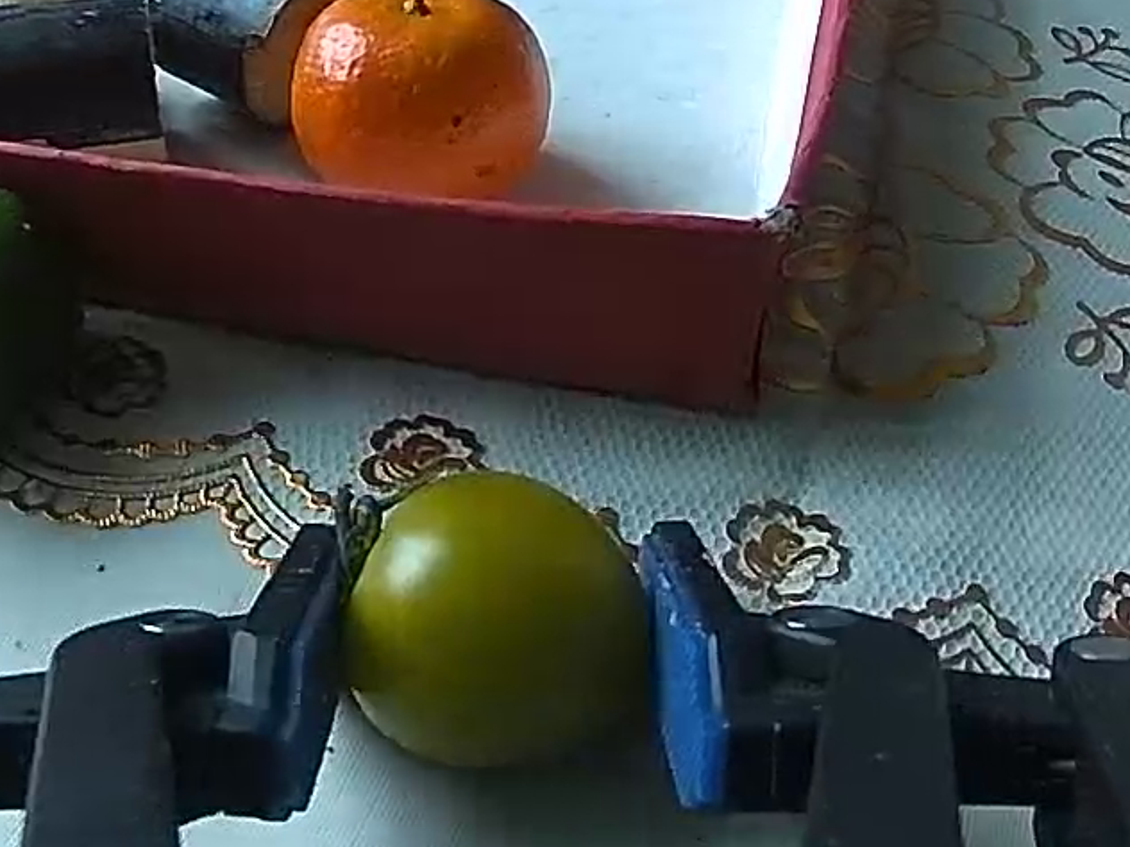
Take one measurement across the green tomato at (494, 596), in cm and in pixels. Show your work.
Real size ≈ 2.8 cm
Edges: (491, 472), (500, 765)
Size in the image = sqrt((500 - 491)^2 + (765 - 472)^2) = 293 px
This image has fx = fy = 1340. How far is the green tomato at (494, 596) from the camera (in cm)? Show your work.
Distance = focal length * real size / size in the image = 1340 * 2.8 / 293 = 12.8 cm
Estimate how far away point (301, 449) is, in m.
0.19
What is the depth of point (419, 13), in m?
0.22
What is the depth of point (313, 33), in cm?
22.4
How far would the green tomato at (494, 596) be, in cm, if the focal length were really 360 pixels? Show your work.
Distance = focal length * real size / size in the image = 360 * 2.8 / 293 = 3.4 cm
